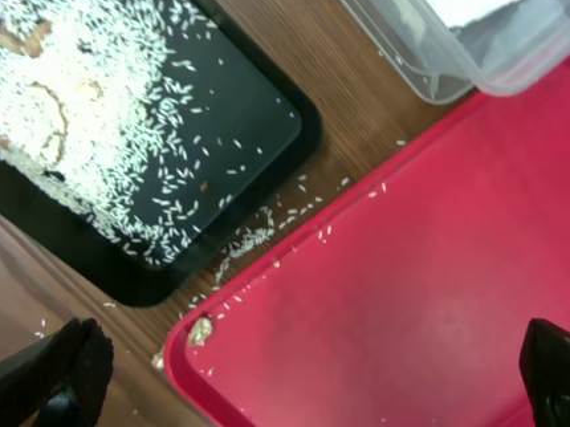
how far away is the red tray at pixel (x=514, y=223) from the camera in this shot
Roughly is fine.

About 14 inches

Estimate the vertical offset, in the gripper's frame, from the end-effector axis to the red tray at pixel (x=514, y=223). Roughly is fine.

Down: 4 inches

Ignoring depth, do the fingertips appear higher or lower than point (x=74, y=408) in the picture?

Higher

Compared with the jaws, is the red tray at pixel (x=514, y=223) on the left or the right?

Right

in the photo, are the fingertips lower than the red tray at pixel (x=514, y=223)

Yes

